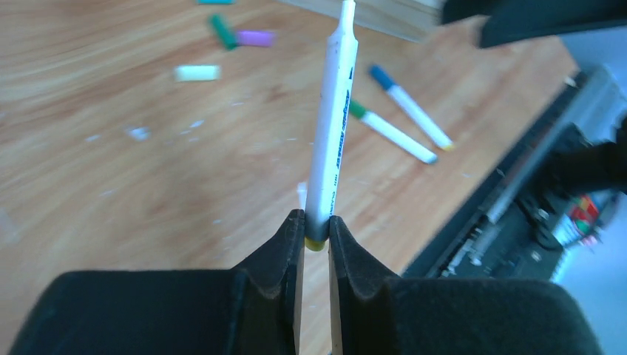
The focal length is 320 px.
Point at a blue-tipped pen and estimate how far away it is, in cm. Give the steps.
Position in the image: (415, 109)
Edge pixels: (372, 67), (448, 148)
Apparent span = √((448 − 372)² + (148 − 67)²) = 111 px
Physical span ≈ 12.1 cm
Distance from the camera = focal length × physical span ÷ apparent span = 320 × 12.1 ÷ 111 = 34.9 cm
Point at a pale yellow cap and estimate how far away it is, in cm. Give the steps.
Position in the image: (197, 72)
Edge pixels: (174, 73), (220, 72)
Apparent span = √((220 − 174)² + (73 − 72)²) = 46 px
Physical span ≈ 3.5 cm
Distance from the camera = focal length × physical span ÷ apparent span = 320 × 3.5 ÷ 46 = 24.3 cm
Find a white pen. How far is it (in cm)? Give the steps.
Position in the image: (333, 126)
Edge pixels: (317, 118), (347, 122)
Apparent span = √((347 − 317)² + (122 − 118)²) = 30 px
Physical span ≈ 1.2 cm
Distance from the camera = focal length × physical span ÷ apparent span = 320 × 1.2 ÷ 30 = 12.8 cm
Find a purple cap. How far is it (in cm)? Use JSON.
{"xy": [256, 38], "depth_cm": 28.0}
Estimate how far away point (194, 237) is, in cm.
23.3
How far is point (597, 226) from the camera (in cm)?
44.5
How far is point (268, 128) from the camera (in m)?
0.28
